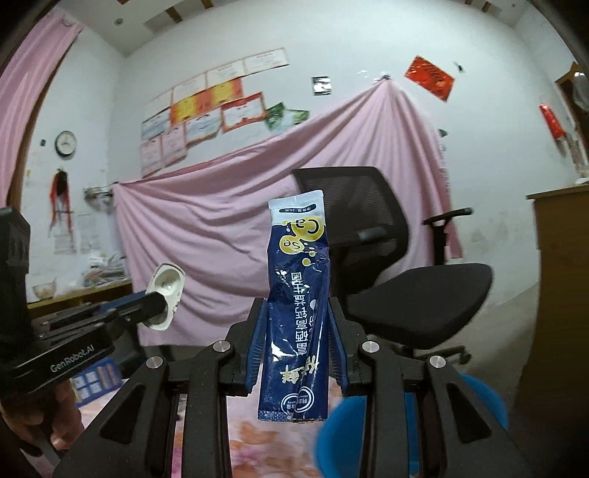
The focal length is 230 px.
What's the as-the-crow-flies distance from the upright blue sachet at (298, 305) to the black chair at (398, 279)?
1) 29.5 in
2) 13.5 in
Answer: 1) 29.5 in
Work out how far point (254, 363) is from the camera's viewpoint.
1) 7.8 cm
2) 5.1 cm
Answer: 1) 7.8 cm
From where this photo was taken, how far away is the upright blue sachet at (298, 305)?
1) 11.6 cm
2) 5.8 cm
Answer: 1) 11.6 cm
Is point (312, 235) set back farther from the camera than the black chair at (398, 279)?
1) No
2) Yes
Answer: 1) No
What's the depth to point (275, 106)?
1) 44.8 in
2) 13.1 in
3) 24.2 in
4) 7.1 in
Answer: 1) 44.8 in
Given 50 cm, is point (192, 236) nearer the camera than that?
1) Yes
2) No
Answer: 2) No
